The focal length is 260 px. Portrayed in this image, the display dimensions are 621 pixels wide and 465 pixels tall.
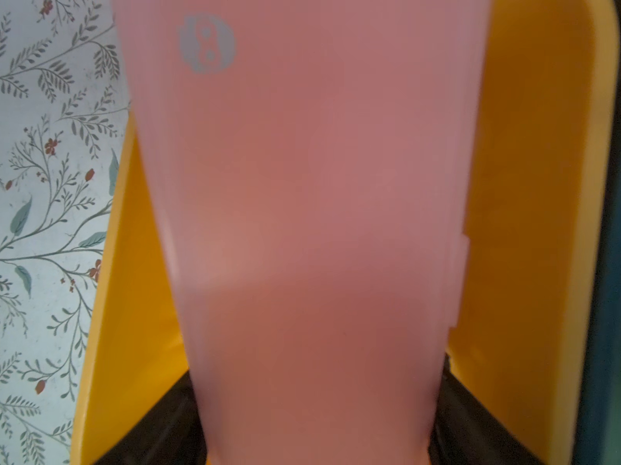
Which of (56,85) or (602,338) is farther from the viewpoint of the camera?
(56,85)

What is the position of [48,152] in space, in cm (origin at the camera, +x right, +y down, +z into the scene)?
(-21.1, -6.0, 21.4)

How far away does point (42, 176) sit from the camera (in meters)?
0.214

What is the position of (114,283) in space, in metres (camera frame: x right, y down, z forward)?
(-0.075, 0.018, 0.103)

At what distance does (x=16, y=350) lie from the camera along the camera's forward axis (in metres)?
0.209

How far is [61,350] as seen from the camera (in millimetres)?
199

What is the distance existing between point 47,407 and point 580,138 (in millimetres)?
336

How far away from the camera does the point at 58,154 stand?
0.692 ft

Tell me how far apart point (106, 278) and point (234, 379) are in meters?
0.073

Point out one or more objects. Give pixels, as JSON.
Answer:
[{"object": "held pink case", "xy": [311, 201]}]

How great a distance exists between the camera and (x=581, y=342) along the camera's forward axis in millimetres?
73

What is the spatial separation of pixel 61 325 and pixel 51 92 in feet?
0.575

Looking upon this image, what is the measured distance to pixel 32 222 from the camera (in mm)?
214

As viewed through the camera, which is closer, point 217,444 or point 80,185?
point 217,444

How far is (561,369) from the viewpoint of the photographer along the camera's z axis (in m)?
0.075

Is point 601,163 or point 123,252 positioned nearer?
point 601,163

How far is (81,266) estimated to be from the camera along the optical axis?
0.654ft
